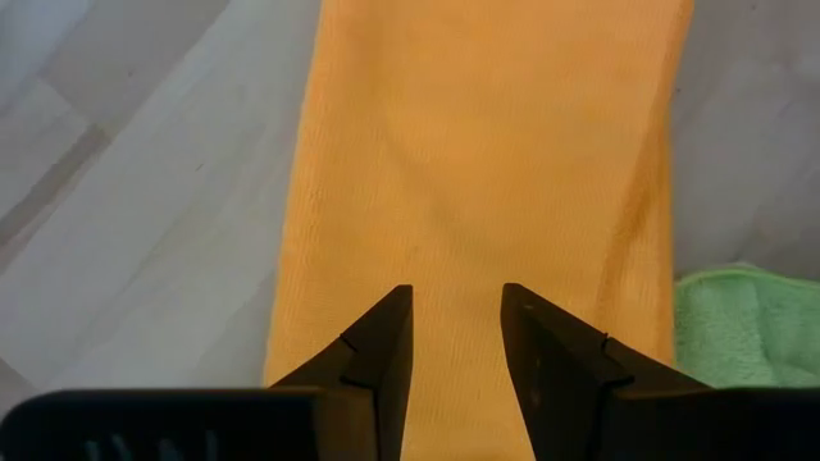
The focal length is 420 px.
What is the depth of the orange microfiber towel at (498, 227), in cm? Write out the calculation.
True size: about 16.1 cm
Edge pixels: (287, 216), (668, 236)
Size in pixels = sqrt((668 - 287)^2 + (236 - 216)^2) = 382 px
Depth = focal length * true size / size in pixels = 420 * 16.1 / 382 = 17.7 cm
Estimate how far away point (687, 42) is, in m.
0.176
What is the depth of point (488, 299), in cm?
17.5
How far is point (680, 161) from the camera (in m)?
0.175
